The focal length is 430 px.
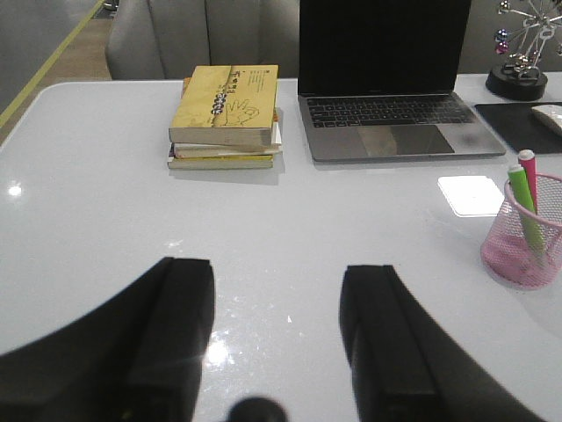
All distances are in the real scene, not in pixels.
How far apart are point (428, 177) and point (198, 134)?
338 millimetres

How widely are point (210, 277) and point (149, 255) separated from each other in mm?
422

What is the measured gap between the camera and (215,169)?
2.081 ft

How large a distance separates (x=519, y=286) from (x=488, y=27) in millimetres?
779

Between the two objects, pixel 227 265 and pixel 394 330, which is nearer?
pixel 394 330

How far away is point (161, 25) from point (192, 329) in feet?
3.506

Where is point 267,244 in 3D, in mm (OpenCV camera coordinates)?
(-17, 64, 520)

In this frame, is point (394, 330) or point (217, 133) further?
point (217, 133)

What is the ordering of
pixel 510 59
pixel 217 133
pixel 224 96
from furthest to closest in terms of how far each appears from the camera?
pixel 510 59, pixel 224 96, pixel 217 133

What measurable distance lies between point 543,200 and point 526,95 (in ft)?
1.372

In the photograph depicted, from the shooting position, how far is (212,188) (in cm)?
60.0

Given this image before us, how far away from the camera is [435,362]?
7.6 cm

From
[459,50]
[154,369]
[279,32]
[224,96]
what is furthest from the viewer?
[279,32]

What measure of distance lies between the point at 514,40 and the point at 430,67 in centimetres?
23.9

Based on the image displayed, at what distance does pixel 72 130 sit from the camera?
0.708 meters

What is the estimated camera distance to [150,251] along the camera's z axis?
1.665 feet

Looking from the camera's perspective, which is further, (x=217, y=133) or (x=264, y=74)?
(x=264, y=74)

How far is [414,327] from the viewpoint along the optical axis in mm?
86

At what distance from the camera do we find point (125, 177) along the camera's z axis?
24.29 inches

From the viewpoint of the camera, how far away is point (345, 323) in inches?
4.05

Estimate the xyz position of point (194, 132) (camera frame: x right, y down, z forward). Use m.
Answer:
(-0.123, -0.083, 0.606)

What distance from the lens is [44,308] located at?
0.446 meters

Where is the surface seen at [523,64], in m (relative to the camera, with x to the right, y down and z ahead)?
(0.458, -0.240, 0.822)
